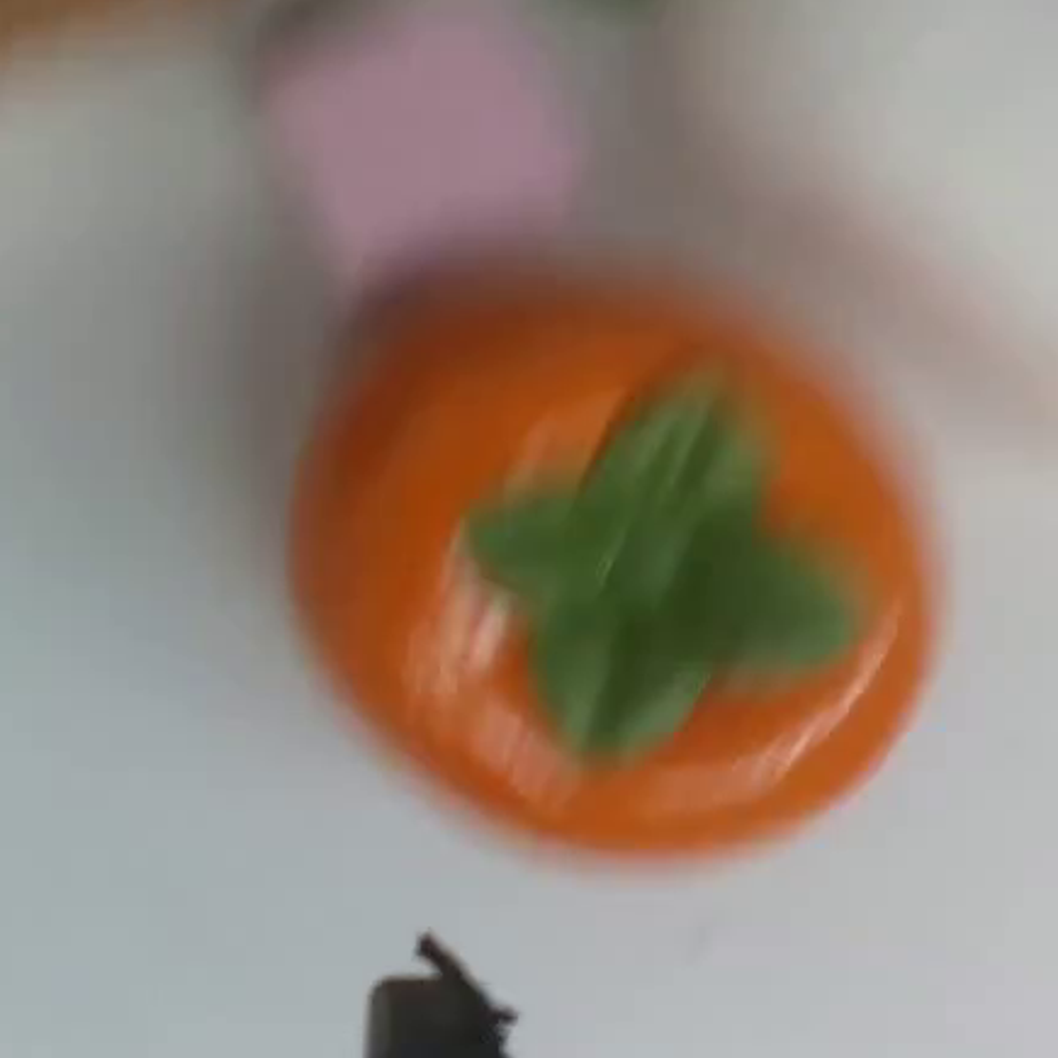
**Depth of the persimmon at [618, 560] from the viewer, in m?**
0.261 meters

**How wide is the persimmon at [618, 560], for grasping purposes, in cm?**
8.0 centimeters

